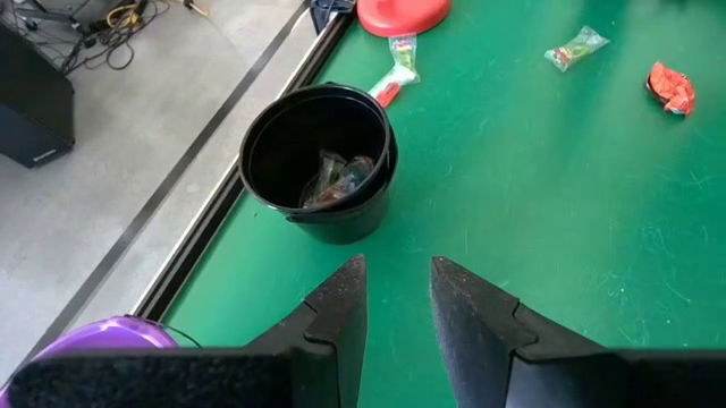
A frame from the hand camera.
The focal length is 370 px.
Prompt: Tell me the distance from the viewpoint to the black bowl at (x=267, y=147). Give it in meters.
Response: 0.39 m

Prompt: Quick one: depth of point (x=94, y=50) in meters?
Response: 2.36 m

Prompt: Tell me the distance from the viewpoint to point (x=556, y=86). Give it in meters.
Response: 0.45 m

